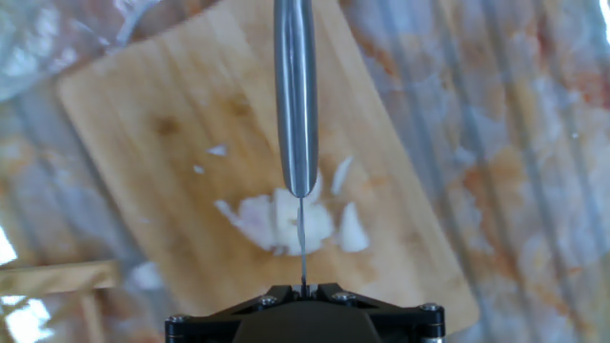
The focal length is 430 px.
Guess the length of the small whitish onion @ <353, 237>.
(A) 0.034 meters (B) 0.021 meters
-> (A) 0.034 meters
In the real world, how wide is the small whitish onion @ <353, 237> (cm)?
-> 2.0 centimeters
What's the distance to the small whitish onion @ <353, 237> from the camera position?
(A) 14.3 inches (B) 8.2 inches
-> (A) 14.3 inches
